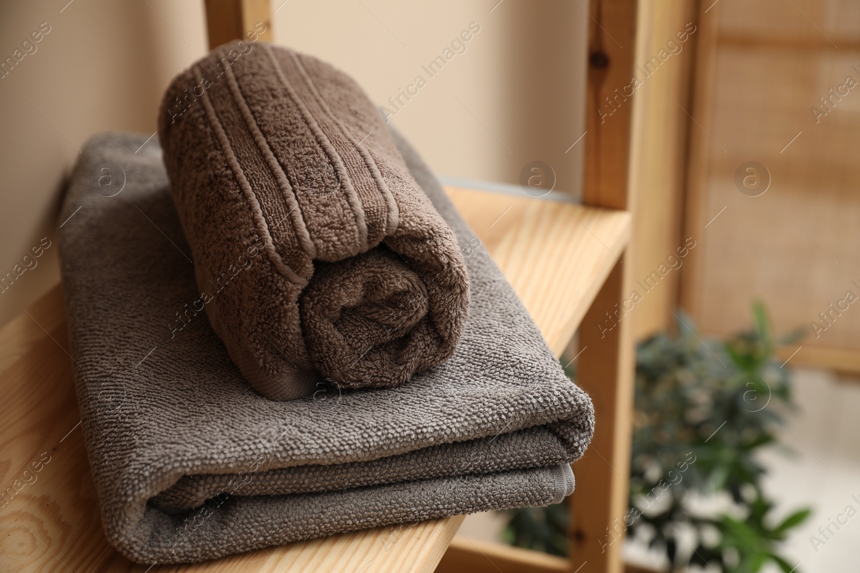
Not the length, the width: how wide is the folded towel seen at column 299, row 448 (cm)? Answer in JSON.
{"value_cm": 27.5}
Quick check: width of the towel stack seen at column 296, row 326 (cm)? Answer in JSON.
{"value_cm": 25.6}
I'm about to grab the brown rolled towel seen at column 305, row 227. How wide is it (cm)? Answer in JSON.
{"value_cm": 14.9}
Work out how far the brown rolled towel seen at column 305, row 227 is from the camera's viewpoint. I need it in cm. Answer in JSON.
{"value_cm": 60.9}
